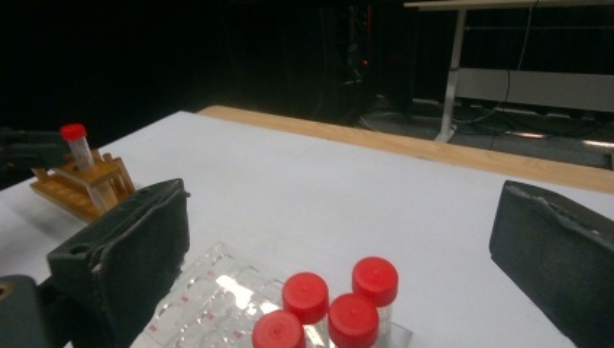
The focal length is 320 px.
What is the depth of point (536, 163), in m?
0.451
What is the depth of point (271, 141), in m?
0.557
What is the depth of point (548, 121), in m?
1.776
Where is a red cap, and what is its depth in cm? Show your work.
Position in the image: (374, 273)
Opposite edges: (352, 282), (397, 282)
Size in pixels = 397 - 352 = 45 px
Real size ≈ 2.0 cm
Distance = focal length · real size / size in pixels = 320 · 2.0 / 45 = 14.2 cm
